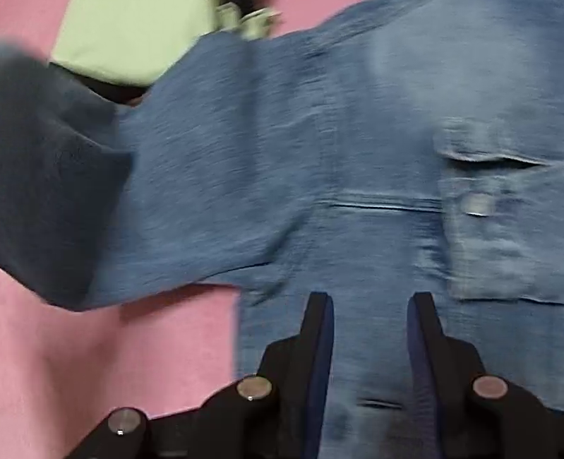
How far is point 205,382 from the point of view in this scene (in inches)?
11.80

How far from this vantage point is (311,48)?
0.326 metres

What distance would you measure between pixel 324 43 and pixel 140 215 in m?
0.199

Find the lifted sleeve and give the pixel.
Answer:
[15, 159]

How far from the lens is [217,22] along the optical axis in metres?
0.322

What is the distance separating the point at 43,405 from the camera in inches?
14.37

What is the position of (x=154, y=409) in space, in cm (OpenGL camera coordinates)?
(-10.6, -14.2, -31.3)

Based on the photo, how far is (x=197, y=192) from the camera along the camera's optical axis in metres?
0.305

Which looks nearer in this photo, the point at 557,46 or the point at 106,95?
the point at 557,46

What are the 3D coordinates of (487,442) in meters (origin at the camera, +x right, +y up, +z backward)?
(0.036, -0.041, -0.067)

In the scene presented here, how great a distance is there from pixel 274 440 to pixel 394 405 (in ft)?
0.609

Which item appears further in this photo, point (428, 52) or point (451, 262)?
point (428, 52)

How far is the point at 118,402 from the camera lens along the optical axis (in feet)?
1.074

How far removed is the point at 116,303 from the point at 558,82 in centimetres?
37.2

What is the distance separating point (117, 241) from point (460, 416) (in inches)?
11.88

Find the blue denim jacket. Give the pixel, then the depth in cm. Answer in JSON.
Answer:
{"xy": [545, 166], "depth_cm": 24.2}

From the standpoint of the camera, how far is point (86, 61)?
0.381 m

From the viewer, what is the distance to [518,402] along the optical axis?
0.069m
